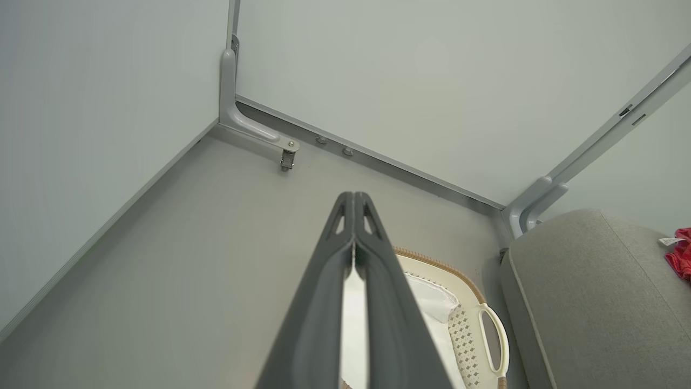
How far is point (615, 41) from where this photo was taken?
21.14 inches

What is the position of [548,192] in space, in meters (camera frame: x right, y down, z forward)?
(0.636, 0.020, 0.807)

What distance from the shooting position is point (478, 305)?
475 mm

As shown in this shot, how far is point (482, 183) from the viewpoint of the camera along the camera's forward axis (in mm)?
828

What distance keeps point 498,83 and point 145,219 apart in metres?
0.841

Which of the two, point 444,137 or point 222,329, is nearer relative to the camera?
point 222,329

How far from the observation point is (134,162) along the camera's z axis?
1.333 feet

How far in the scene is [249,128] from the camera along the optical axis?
0.662 m

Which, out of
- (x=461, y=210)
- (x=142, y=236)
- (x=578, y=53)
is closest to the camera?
(x=142, y=236)

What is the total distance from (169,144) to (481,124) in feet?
2.421

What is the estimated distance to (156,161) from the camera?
467 mm

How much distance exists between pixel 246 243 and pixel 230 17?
46.1 centimetres

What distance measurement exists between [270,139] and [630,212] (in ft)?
3.803

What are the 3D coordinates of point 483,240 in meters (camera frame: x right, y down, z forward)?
(0.443, 0.174, 0.832)

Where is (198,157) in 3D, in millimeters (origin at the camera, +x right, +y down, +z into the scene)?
(-370, -72, 657)

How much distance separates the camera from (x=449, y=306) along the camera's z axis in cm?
50.9

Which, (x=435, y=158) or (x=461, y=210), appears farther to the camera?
(x=461, y=210)

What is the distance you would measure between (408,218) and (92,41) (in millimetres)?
733

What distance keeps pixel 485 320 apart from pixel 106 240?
0.697 m

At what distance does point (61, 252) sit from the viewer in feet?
1.061

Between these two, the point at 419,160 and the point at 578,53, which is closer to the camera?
the point at 578,53

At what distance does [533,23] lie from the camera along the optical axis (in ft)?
1.779

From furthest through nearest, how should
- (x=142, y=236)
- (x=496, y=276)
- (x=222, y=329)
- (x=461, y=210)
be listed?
1. (x=461, y=210)
2. (x=496, y=276)
3. (x=142, y=236)
4. (x=222, y=329)
